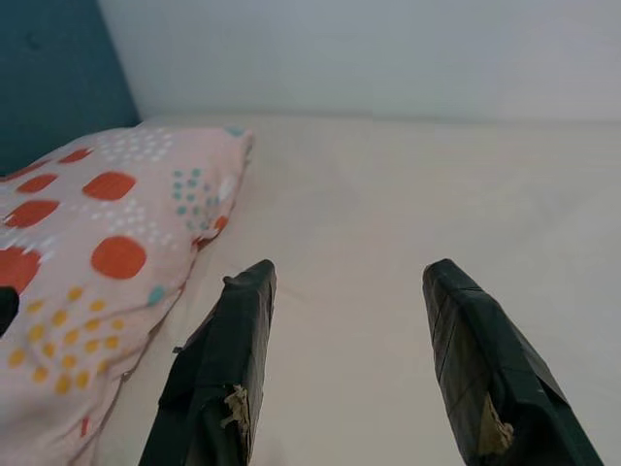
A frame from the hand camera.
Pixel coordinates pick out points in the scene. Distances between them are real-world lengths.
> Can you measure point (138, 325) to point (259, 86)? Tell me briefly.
About 25.5 inches apart.
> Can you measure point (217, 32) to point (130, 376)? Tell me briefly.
About 28.5 inches apart.
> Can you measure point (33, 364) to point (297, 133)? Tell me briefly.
About 25.2 inches apart.
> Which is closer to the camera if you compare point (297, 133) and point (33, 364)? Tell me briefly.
Pretty sure it's point (33, 364).
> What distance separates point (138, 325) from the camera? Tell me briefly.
That's 17.3 inches.
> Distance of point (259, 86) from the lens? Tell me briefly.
Roughly 36.0 inches.
